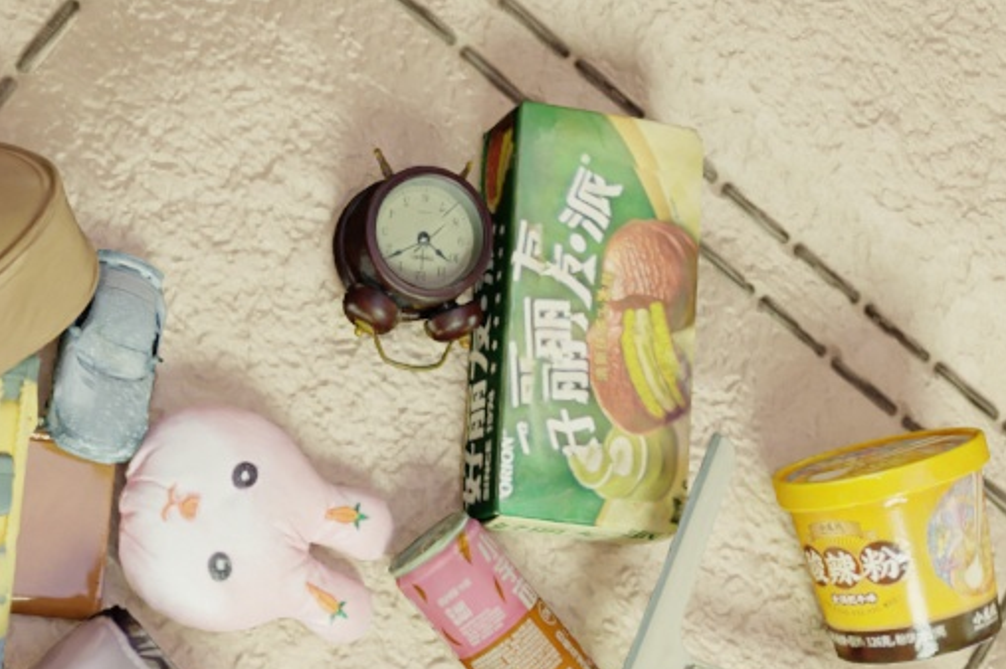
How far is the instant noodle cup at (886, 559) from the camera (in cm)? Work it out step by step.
Endpoints: (891, 435), (891, 663)
Actual span ≈ 13.1 cm
Span in the image = 663 - 435 = 228 px
Focal length ≈ 1820 px
Distance from the camera = focal length * actual span / span in the image = 1820 * 13.1 / 228 = 104.6 cm
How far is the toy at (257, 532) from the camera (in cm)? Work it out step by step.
Endpoints: (116, 523), (393, 523)
Actual span ≈ 14.9 cm
Span in the image = 393 - 116 = 277 px
Distance from the camera = focal length * actual span / span in the image = 1820 * 14.9 / 277 = 97.9 cm
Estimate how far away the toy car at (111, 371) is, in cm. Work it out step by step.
Endpoints: (124, 253), (88, 461)
Actual span ≈ 11.2 cm
Span in the image = sqrt((124 - 88)^2 + (461 - 253)^2) = 211 px
Distance from the camera = focal length * actual span / span in the image = 1820 * 11.2 / 211 = 96.6 cm
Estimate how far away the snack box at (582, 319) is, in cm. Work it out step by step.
Endpoints: (596, 112), (570, 535)
Actual span ≈ 24.1 cm
Span in the image = sqrt((596 - 570)^2 + (535 - 112)^2) = 424 px
Distance from the camera = focal length * actual span / span in the image = 1820 * 24.1 / 424 = 103.4 cm
